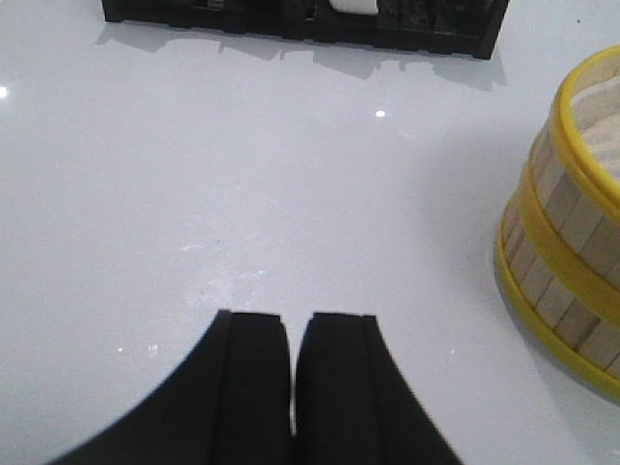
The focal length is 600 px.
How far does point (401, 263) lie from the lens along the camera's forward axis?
0.43 metres

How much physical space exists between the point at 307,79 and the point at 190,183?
17.9 cm

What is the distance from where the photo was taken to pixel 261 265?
16.64 inches

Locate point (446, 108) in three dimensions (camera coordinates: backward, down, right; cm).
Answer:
(-56.4, -11.6, 12.8)

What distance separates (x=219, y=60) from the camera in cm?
59.0

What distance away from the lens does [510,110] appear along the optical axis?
56.9cm

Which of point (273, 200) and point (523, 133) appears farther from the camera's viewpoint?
point (523, 133)

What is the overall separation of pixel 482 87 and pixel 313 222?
25.4cm

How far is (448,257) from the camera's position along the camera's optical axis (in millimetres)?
442

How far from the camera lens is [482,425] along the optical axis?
1.177ft

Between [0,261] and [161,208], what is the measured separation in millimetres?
115

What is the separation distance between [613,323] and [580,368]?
0.05m

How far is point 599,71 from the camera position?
376mm

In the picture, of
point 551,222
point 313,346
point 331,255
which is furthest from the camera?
point 331,255

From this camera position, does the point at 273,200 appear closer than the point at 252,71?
Yes

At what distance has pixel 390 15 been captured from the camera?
0.62 meters

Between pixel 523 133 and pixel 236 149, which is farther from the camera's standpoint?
pixel 523 133

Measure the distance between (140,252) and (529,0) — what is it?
0.56 meters

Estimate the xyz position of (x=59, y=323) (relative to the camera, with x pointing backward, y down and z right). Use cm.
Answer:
(-38.1, 5.8, -16.1)

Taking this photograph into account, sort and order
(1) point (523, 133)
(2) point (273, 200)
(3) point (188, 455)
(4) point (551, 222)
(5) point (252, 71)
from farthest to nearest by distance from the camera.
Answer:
(5) point (252, 71) → (1) point (523, 133) → (2) point (273, 200) → (4) point (551, 222) → (3) point (188, 455)

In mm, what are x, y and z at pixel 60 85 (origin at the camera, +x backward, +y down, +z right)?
(-544, -135, -229)

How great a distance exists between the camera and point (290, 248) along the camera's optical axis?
43.5cm

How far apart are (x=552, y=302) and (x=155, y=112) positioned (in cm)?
35.8
